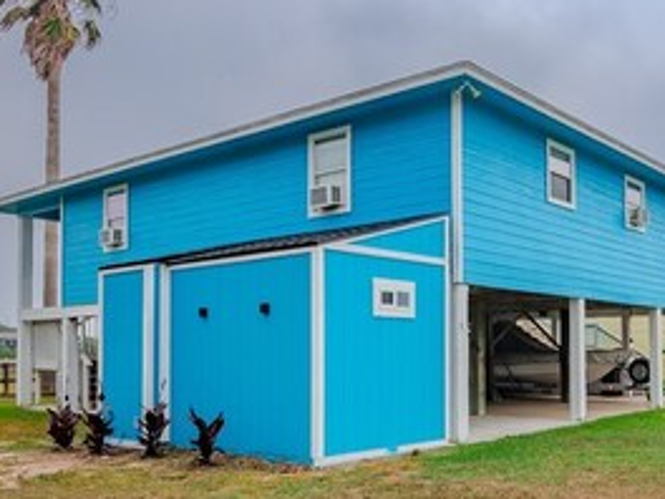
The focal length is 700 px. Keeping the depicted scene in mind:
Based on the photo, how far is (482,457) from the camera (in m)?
8.48

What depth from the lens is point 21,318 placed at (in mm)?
19926

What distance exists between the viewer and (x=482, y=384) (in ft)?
46.3

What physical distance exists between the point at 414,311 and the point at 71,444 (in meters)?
5.61

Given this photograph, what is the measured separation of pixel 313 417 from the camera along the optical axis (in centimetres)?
848

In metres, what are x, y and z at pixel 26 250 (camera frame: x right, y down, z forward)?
(-8.10, 0.19, 21.54)

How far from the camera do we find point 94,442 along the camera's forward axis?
1024 cm

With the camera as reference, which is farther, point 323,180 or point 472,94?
point 323,180

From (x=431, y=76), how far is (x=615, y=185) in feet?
19.9

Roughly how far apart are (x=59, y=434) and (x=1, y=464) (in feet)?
4.13

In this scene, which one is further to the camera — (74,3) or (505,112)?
(74,3)

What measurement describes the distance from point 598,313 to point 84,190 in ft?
43.5

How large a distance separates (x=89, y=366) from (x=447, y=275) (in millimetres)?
9117

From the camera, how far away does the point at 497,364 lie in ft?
57.9

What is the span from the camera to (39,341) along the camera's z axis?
20.0 m

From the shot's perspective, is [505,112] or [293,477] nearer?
[293,477]

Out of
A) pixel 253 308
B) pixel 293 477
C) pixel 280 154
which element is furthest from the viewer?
pixel 280 154

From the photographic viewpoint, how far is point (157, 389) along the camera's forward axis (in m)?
10.8

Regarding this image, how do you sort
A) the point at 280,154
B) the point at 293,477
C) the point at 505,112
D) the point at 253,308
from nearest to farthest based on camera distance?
the point at 293,477
the point at 253,308
the point at 505,112
the point at 280,154

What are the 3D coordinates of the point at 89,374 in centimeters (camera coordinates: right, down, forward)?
(-494, 271, 1591)

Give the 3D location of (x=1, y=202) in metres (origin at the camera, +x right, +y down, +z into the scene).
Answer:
(-8.27, -1.04, 20.63)

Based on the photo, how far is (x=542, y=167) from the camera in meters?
12.3

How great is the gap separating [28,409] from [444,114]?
527 inches
